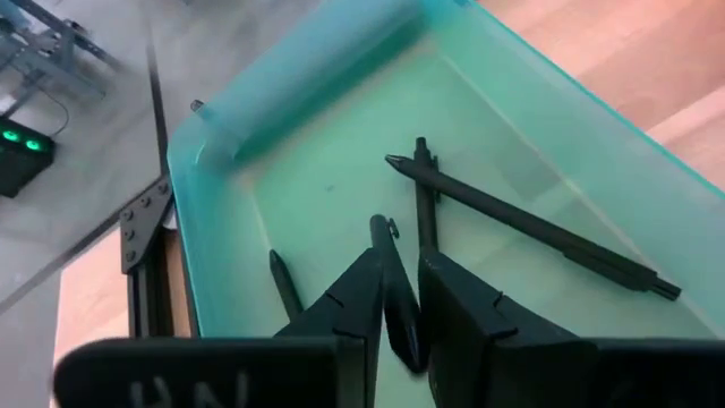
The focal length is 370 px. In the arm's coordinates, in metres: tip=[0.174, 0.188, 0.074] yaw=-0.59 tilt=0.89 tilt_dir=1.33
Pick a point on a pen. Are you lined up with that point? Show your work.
Pen: at (600, 260)
Where the gripper would land if it went straight down: (456, 321)
Error right in the picture ~ 0.067 m
Error up in the picture ~ 0.018 m
Picture right, in the arm's axes = (cos(yaw), sin(yaw)) = (cos(-0.59), sin(-0.59)) = (0.831, -0.556)
Picture up, in the arm's axes = (-sin(yaw), cos(yaw)) = (0.556, 0.831)
Move = error right * picture right + error up * picture up = 0.067 * (0.831, -0.556) + 0.018 * (0.556, 0.831) = (0.066, -0.022) m
New position = tip + move = (0.174, 0.188) + (0.066, -0.022) = (0.240, 0.166) m
Length of the move = sqrt(0.066**2 + (-0.022)**2) = 0.070 m
Lined up (within 0.02 m)? 0.070 >= 0.02, so no
